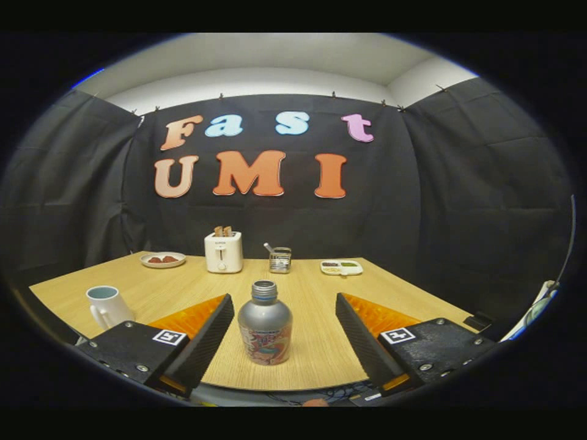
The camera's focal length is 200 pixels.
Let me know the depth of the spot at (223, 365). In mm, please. Close to 214 millimetres.
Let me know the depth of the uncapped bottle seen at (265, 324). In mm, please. Close to 216 millimetres.
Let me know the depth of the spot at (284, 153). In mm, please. Close to 978 millimetres.
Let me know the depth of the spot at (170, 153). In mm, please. Close to 969 millimetres.
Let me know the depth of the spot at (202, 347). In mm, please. Close to 71 millimetres.
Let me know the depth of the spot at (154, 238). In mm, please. Close to 984 millimetres.
